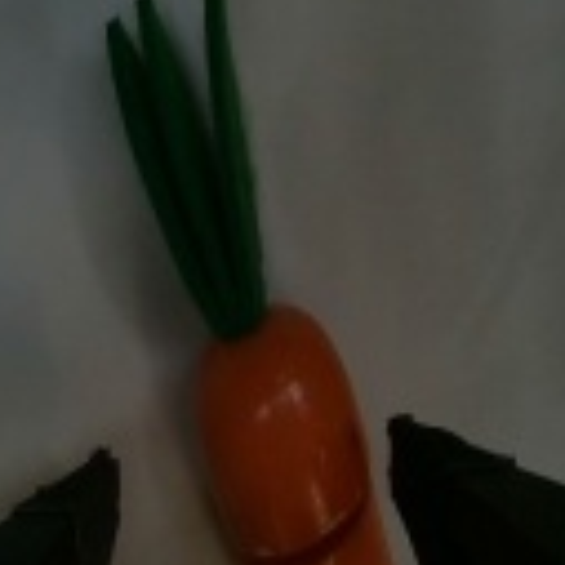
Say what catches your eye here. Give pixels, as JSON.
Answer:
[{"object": "carrot", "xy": [295, 531]}]

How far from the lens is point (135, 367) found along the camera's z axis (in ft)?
0.507

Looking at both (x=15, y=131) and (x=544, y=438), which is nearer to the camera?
(x=15, y=131)

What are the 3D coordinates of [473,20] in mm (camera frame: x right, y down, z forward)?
(45, -46, 170)

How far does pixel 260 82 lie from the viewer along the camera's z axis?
154mm

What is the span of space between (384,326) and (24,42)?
9.6 cm

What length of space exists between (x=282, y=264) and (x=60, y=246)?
1.97 inches

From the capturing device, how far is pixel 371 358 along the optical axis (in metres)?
0.175

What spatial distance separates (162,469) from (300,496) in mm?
38

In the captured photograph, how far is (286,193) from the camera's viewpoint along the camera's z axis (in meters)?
0.161

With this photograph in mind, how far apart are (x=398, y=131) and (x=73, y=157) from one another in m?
0.075

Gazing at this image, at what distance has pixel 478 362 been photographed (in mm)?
187

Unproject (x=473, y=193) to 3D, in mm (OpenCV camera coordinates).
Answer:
(47, -16, 178)

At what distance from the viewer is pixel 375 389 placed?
0.177 metres

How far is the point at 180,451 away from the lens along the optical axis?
161 millimetres

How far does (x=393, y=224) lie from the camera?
17.1cm
